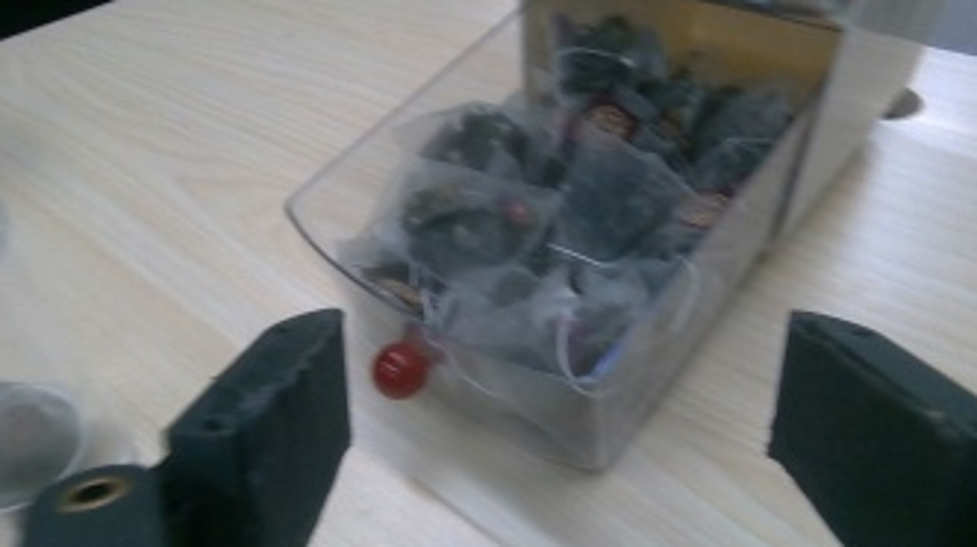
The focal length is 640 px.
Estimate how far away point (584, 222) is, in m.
0.22
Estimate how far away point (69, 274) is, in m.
0.28
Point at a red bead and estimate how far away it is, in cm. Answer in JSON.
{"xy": [401, 366], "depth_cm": 18.9}
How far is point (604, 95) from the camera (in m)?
0.23
